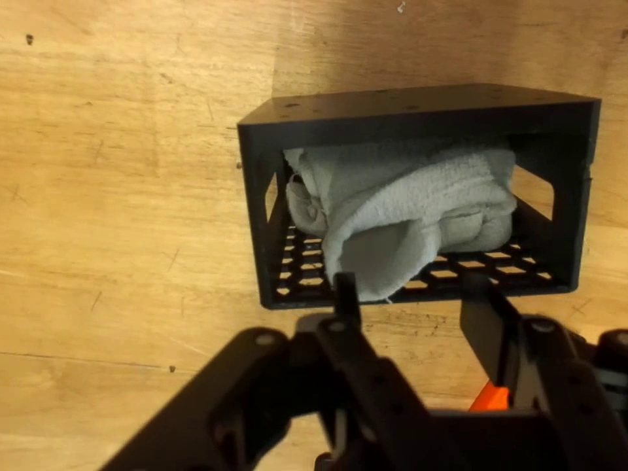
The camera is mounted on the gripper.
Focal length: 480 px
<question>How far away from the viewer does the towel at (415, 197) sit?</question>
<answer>20.5 cm.</answer>
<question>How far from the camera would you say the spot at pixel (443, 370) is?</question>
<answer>37.0 cm.</answer>
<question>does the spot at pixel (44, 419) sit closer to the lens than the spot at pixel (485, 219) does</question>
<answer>No.</answer>
